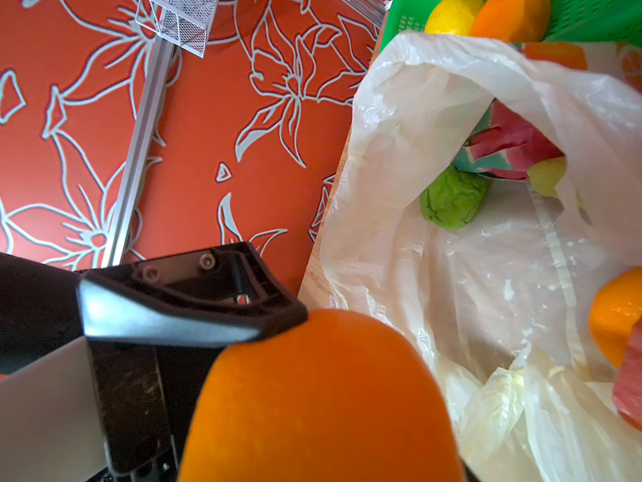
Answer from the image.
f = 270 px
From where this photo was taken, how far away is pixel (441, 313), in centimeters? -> 32.2 cm
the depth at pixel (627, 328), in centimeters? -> 16.3 cm
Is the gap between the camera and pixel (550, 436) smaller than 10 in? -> Yep
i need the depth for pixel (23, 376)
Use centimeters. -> 8.3 cm
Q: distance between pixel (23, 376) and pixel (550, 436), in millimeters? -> 210 mm
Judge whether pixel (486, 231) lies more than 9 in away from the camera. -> Yep
